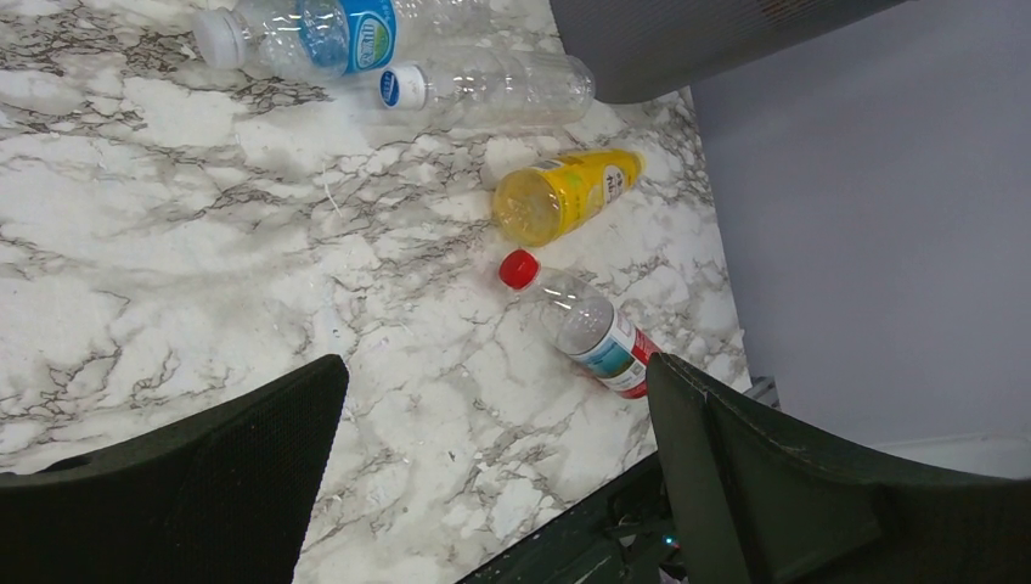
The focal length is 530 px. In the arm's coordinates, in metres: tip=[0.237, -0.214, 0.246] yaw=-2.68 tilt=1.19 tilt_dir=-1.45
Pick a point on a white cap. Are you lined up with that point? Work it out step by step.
White cap: at (230, 43)
Spot straight below the gripper: (256, 383)
Offset right in the image ~ -0.044 m
Offset up in the image ~ 0.190 m
Image right, in the arm's axes = (cos(yaw), sin(yaw)) = (cos(-2.68), sin(-2.68)) = (-0.895, -0.445)
Image up, in the arm's axes = (-sin(yaw), cos(yaw)) = (0.445, -0.895)
Move = offset right * image right + offset up * image up = -0.044 * (-0.895, -0.445) + 0.190 * (0.445, -0.895) = (0.124, -0.150) m
Goal = tip + move = (0.237, -0.214) + (0.124, -0.150) = (0.361, -0.364) m
Length of the move = sqrt(0.124**2 + (-0.150)**2) = 0.195 m
Lined up (within 0.02 m)? 0.195 >= 0.02, so no
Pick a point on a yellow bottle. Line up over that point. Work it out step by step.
Yellow bottle: at (548, 195)
Spot straight below the gripper: (256, 383)
Offset right in the image ~ 0.192 m
Offset up in the image ~ 0.154 m
Image right, in the arm's axes = (cos(yaw), sin(yaw)) = (cos(-2.68), sin(-2.68)) = (-0.895, -0.445)
Image up, in the arm's axes = (-sin(yaw), cos(yaw)) = (0.445, -0.895)
Move = offset right * image right + offset up * image up = 0.192 * (-0.895, -0.445) + 0.154 * (0.445, -0.895) = (-0.103, -0.223) m
Goal = tip + move = (0.237, -0.214) + (-0.103, -0.223) = (0.134, -0.437) m
Length of the move = sqrt((-0.103)**2 + (-0.223)**2) = 0.246 m
Lined up to begin with (within 0.02 m)? 0.246 >= 0.02, so no
